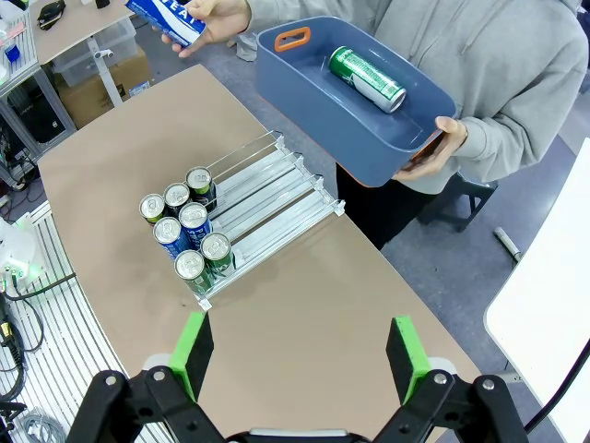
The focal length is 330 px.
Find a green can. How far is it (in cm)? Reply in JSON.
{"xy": [216, 246], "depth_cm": 55.6}
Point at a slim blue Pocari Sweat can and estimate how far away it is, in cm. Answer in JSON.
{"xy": [169, 16], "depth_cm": 40.1}
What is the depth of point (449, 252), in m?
1.761
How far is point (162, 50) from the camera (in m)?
2.182
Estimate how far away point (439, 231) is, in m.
1.809
